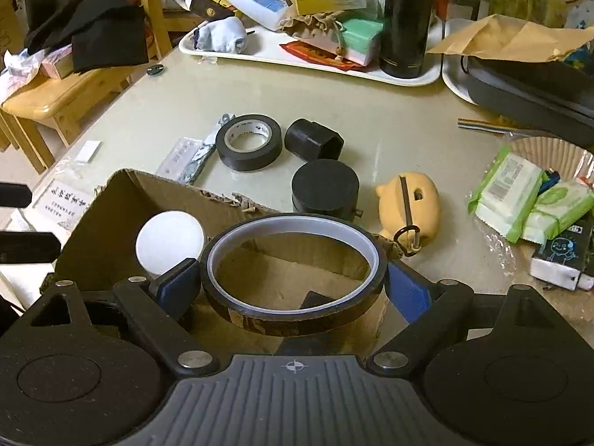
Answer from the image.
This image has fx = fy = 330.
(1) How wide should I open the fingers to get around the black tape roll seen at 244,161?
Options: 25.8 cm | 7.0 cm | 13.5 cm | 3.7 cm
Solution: 7.0 cm
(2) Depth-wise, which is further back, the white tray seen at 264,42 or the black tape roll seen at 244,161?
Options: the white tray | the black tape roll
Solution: the white tray
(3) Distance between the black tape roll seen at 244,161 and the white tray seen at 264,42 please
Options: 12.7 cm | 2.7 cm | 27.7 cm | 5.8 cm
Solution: 27.7 cm
